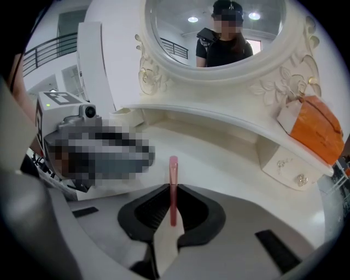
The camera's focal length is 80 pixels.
Tell me the distance from the viewpoint to pixel x=204, y=165.
A) 0.165m
B) 0.100m
C) 0.061m
A
how far away is pixel x=202, y=69 from pixel x=152, y=178
A) 0.298m
B) 0.159m
A
Please report the distance between the lens and pixel x=152, y=178.
A) 0.219m
B) 0.153m
B
